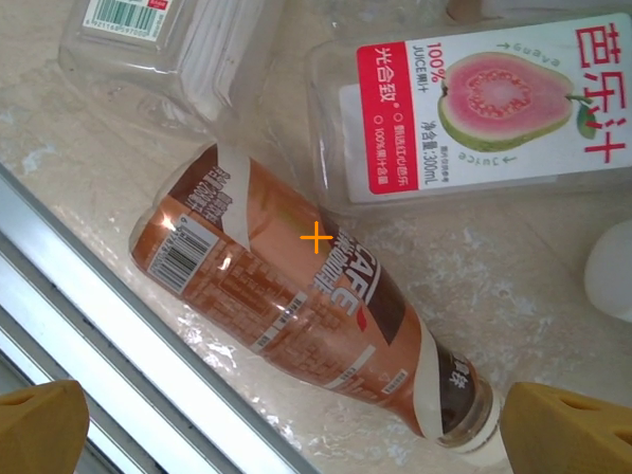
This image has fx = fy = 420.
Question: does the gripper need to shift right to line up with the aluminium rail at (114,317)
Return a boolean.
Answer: False

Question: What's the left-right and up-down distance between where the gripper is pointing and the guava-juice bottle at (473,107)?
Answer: Adjust 0.060 metres to the right and 0.053 metres up.

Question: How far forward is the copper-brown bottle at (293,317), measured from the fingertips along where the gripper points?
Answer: Estimated 0.043 metres.

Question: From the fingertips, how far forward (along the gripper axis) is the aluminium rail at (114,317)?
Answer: Approx. 0.094 metres.

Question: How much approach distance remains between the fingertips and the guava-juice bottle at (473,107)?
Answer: That'd be 0.080 metres.

